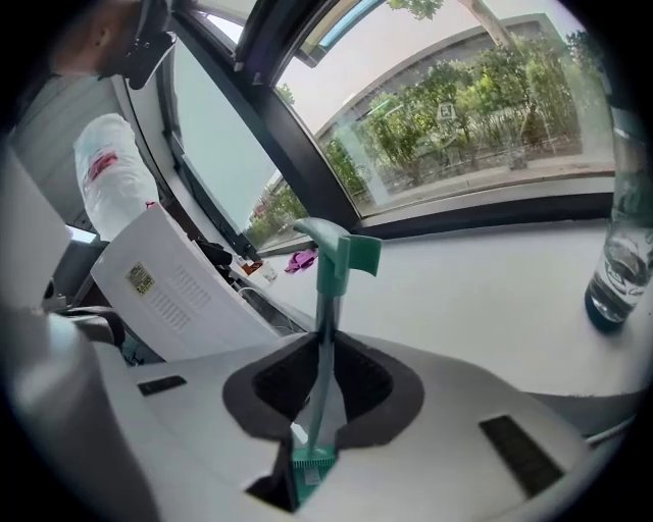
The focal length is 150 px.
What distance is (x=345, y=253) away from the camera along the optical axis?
9.0 centimetres

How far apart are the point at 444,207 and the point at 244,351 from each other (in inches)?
24.48

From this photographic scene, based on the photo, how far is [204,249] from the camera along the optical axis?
0.930 metres

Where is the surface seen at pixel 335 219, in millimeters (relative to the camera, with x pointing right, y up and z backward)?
(23, 119, -460)

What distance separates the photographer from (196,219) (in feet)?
7.044

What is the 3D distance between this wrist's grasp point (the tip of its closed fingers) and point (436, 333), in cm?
17.0

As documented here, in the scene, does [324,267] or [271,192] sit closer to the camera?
[324,267]

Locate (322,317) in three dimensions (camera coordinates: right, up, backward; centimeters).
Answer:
(-0.3, -3.9, -9.9)

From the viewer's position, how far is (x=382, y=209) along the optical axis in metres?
0.465

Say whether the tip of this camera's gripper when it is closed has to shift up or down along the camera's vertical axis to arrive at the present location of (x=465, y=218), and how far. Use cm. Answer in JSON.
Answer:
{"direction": "up", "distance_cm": 13.4}

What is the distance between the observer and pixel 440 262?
25.1 centimetres

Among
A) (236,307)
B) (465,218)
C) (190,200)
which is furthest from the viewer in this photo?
(190,200)

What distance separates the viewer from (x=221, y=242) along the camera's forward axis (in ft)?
7.901

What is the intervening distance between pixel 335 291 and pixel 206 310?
1.342 feet

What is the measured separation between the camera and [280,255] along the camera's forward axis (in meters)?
1.080

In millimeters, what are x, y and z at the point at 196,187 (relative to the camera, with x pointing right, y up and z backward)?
(-1835, 1005, -1656)

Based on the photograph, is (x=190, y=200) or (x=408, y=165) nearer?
(x=408, y=165)

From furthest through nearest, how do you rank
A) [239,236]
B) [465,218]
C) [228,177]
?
[239,236]
[228,177]
[465,218]

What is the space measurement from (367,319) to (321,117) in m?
0.538

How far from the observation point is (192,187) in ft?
5.938

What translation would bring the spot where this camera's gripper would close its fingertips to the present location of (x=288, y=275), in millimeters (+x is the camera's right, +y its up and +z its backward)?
(-165, -22, -553)

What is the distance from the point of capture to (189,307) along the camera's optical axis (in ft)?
0.988

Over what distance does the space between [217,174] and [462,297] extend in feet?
5.307

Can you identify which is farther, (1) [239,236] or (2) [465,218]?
(1) [239,236]

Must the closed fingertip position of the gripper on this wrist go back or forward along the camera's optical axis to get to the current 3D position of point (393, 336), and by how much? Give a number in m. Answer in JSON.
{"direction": "forward", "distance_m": 0.097}

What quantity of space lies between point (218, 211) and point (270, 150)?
5.522 feet

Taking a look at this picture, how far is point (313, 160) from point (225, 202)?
143.7 cm
